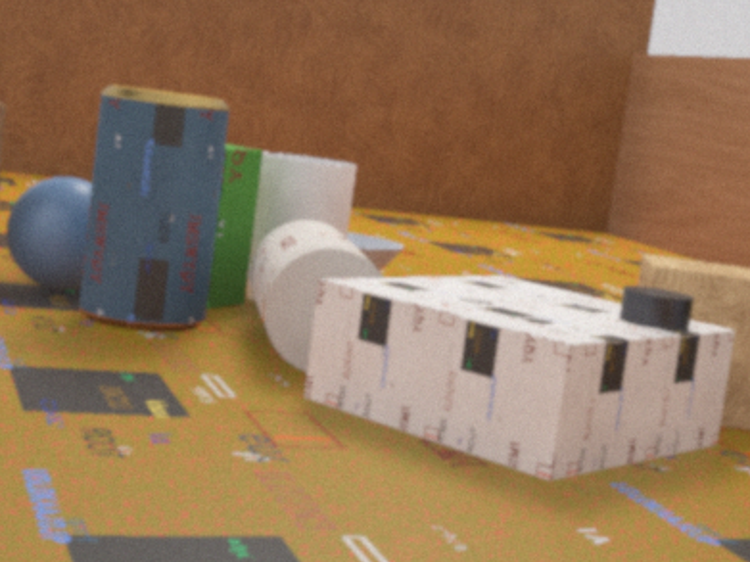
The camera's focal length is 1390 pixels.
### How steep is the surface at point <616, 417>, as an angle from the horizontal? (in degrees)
90°.

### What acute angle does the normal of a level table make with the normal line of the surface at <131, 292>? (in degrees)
90°.

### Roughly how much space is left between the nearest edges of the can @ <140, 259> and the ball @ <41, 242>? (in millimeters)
24 mm.

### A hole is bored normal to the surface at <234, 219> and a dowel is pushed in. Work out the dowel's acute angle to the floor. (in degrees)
0°.

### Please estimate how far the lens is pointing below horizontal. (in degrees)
8°.

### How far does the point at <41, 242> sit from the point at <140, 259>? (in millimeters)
96 mm.

